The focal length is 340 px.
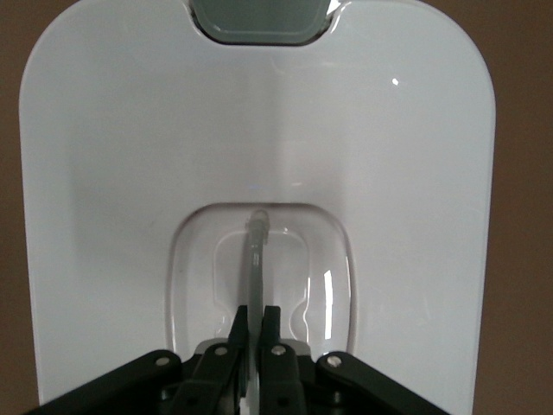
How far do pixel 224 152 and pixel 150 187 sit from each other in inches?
1.60

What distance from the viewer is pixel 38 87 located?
0.506ft

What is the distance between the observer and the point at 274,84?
159mm

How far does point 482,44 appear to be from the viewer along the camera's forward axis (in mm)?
164

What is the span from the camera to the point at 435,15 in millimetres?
155

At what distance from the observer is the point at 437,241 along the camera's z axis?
6.88 inches

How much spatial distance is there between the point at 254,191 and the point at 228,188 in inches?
0.50

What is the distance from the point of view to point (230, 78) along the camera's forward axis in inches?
6.16

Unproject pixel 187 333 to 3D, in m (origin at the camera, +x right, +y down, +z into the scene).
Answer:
(-0.048, 0.065, 0.176)

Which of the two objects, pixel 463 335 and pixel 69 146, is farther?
pixel 463 335

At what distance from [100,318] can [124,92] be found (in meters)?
0.12

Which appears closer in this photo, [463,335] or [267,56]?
[267,56]

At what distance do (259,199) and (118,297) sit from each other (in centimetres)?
8.9

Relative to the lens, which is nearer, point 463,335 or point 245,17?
point 245,17

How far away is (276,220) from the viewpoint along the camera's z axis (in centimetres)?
16.9

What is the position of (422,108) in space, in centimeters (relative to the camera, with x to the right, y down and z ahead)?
(7.1, -5.1, 16.4)

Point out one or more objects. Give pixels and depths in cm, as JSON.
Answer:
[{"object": "thin upright handle", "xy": [257, 245], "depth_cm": 16.4}]

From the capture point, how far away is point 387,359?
0.18 metres
